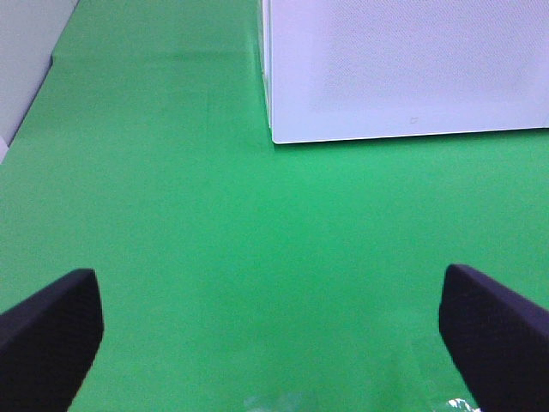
1. how far away is the point at 84,322 from the camera in this shot
A. 110 millimetres
B. 196 millimetres
A
2. Quick sanity check: the point at 17,106 more than 700 millimetres out from the camera?
A. No
B. Yes
A
3. What's the length of the vector from the point at 117,45 to the point at 17,106?
A. 190 millimetres
B. 711 millimetres
C. 98 millimetres
D. 368 millimetres
A
